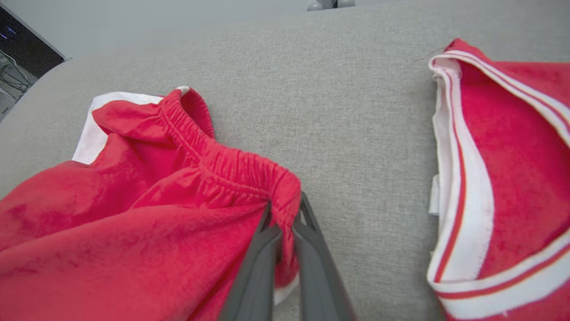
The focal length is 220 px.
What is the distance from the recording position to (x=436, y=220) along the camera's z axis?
0.424ft

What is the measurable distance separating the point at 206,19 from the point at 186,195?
2.064ft

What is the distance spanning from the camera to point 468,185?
4.53 inches

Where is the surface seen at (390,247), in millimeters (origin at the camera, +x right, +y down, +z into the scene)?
(63, 41, 130)

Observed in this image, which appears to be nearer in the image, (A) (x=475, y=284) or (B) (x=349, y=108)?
(A) (x=475, y=284)

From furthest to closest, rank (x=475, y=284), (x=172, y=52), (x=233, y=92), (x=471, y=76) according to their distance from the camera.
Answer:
(x=172, y=52) → (x=233, y=92) → (x=471, y=76) → (x=475, y=284)

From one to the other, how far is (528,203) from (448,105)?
66 mm

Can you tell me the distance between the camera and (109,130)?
185mm

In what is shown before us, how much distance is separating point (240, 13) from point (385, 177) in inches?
23.96

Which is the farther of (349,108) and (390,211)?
(349,108)

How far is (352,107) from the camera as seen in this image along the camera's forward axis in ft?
0.584

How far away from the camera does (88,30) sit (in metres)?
0.667

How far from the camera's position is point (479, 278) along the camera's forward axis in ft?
0.333

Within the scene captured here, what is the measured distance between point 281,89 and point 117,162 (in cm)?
15.1

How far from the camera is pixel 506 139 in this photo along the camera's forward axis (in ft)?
0.392

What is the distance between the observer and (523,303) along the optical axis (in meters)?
0.093

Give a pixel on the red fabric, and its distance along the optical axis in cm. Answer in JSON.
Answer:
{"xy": [133, 214], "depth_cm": 13.2}

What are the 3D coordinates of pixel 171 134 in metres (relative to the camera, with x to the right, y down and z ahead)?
(-0.084, -0.033, 0.162)
